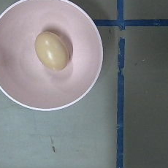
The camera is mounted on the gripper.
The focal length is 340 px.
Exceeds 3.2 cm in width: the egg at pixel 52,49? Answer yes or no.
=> Yes.
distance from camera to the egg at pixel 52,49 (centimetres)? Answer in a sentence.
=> The egg at pixel 52,49 has a depth from the camera of 46.0 cm.
